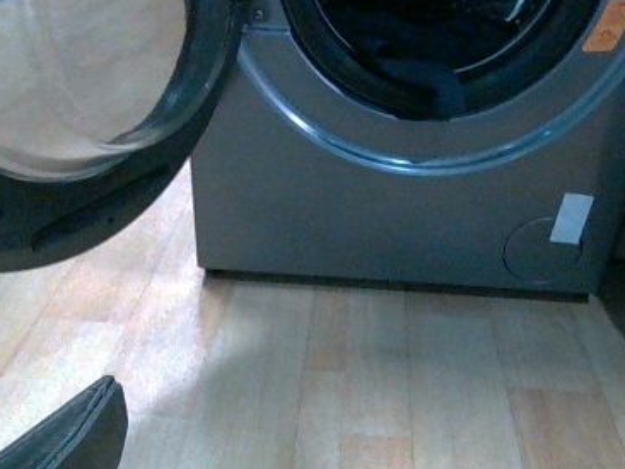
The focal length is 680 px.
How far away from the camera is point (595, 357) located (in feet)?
3.112

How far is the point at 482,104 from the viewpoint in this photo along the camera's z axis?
34.97 inches

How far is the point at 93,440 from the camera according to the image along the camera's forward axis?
8.9cm

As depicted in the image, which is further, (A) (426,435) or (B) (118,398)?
(A) (426,435)

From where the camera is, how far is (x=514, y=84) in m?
0.876

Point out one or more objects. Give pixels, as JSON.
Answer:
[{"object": "machine", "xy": [350, 225]}]

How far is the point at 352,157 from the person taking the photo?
3.044ft

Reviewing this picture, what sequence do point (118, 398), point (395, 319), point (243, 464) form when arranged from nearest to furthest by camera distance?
point (118, 398) → point (243, 464) → point (395, 319)

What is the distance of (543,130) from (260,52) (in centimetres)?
38.0

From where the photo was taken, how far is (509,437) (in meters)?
0.814

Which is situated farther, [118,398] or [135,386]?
[135,386]

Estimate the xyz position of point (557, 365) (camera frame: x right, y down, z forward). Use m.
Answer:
(0.341, 0.183, 0.928)

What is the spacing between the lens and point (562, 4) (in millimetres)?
826

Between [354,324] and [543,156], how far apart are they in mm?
354

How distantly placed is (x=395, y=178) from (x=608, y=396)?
41.0 centimetres

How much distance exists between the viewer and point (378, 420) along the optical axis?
831 mm

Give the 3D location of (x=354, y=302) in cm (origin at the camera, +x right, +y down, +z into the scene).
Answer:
(6.4, 10.4, 103.1)

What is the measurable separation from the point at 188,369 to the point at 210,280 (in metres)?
0.200
